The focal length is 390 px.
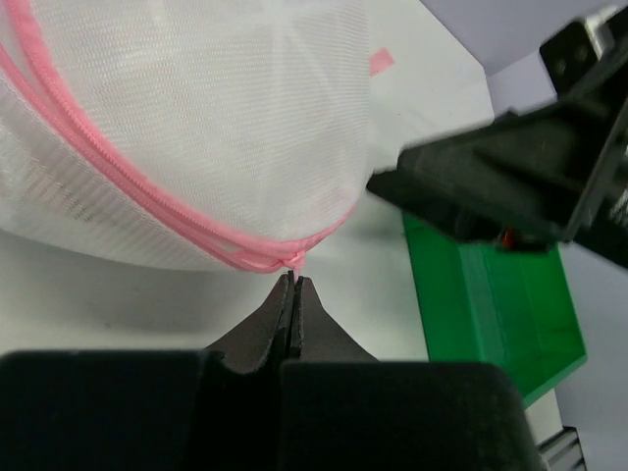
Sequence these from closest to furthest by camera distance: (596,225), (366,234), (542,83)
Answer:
(596,225)
(366,234)
(542,83)

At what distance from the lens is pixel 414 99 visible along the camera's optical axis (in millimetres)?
528

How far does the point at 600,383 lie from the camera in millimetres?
623

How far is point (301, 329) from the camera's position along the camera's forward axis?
0.091 metres

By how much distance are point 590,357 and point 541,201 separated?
624 millimetres

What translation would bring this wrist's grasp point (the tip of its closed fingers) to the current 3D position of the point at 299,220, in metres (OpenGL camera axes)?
(0.001, 0.025, -0.010)

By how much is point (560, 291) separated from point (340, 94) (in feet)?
1.935

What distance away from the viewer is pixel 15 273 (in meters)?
0.180

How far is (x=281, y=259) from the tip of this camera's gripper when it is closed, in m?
0.012

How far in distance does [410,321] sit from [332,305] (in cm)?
11.2

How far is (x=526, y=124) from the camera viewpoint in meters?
0.179

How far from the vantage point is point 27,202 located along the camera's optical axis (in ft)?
0.356

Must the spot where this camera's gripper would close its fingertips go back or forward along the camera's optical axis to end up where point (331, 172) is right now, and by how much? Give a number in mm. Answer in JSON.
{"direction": "forward", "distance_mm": 26}

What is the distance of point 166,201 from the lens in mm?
119

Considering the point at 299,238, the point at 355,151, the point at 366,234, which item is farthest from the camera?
the point at 366,234

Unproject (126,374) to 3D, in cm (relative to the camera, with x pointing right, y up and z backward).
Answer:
(-1.6, -1.2, -3.3)

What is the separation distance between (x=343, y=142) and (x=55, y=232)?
12.2cm

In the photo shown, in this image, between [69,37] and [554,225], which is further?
[554,225]

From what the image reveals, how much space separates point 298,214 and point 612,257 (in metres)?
0.191

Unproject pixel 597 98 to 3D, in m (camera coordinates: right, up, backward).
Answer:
(0.130, 0.064, -0.173)

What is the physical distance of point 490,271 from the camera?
0.558 m

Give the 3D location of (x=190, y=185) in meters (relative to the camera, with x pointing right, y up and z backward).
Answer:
(-0.041, 0.017, -0.128)

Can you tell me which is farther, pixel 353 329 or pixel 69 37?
pixel 353 329

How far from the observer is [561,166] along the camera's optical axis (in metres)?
0.175

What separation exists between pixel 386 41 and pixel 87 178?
1.633 feet

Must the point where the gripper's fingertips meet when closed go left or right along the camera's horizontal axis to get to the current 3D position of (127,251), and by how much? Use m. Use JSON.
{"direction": "left", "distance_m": 0.055}

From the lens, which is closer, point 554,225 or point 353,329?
point 554,225
